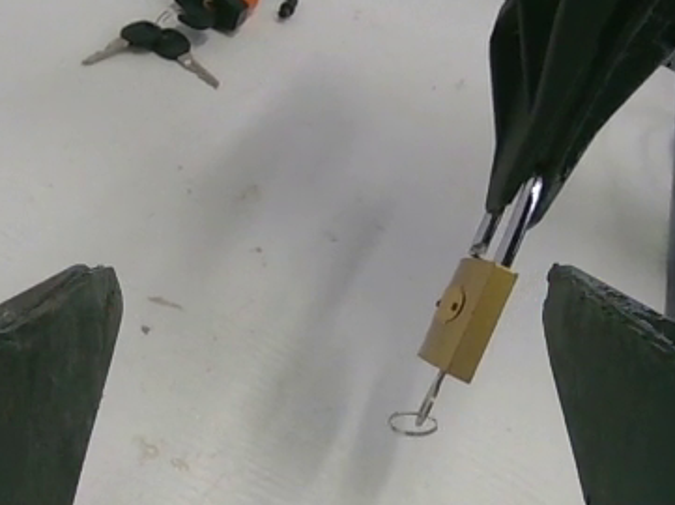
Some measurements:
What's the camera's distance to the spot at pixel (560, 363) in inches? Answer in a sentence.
The camera is separated from the spot at pixel (560, 363) by 5.6in.

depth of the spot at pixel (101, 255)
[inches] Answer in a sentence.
Relative to the camera, the spot at pixel (101, 255) sits at a depth of 12.9in.

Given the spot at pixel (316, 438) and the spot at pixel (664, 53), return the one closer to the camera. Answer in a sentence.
In the depth comparison of the spot at pixel (316, 438) and the spot at pixel (664, 53), the closer one is the spot at pixel (664, 53).

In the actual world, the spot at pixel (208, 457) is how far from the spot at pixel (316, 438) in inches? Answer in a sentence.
distance from the spot at pixel (208, 457) to the spot at pixel (316, 438) is roughly 1.8in

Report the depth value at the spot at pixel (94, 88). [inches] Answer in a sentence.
Looking through the camera, the spot at pixel (94, 88) is about 15.6in away.

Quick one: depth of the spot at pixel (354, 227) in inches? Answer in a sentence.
From the lens, the spot at pixel (354, 227) is about 15.4in away.

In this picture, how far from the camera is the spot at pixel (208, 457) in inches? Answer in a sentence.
Looking through the camera, the spot at pixel (208, 457) is about 11.2in away.

